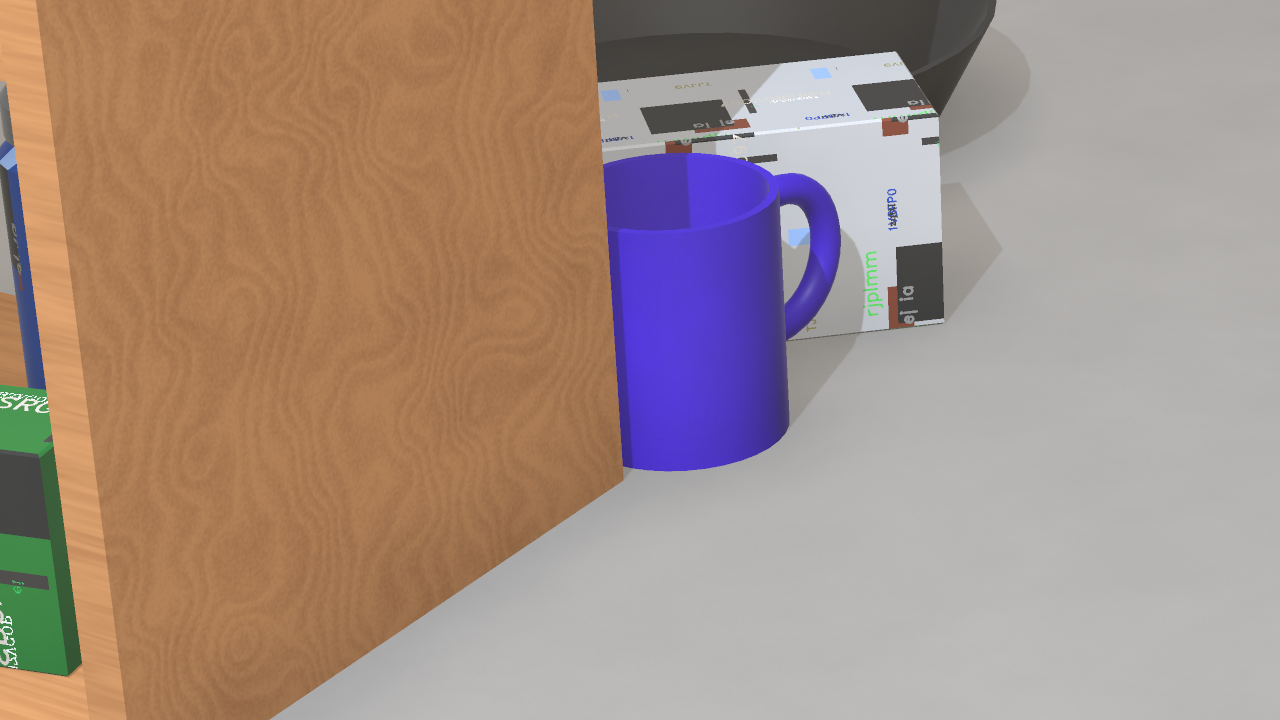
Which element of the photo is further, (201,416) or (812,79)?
(812,79)

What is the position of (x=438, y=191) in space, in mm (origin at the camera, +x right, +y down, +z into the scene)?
(-56, -47, 1067)

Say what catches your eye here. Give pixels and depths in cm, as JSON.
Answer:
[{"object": "mug", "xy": [707, 303], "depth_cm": 115.7}]

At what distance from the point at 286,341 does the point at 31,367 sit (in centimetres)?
17.0

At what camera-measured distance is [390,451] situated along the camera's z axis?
3.515 feet

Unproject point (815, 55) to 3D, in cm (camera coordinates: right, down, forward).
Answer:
(6.9, -11.9, 150.7)

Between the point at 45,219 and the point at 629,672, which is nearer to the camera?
the point at 45,219

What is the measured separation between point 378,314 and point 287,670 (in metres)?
0.100

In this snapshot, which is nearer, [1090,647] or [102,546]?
[102,546]

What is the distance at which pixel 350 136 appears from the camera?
1030 millimetres

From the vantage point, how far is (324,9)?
1010mm

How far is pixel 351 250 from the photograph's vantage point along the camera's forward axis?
3.410ft

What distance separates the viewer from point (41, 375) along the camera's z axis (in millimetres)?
1163

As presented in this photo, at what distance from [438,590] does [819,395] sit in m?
0.174

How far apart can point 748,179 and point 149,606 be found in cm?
28.2

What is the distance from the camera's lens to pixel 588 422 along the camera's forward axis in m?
1.151

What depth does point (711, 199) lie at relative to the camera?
1.208 m

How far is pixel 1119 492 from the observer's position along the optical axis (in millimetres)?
1146
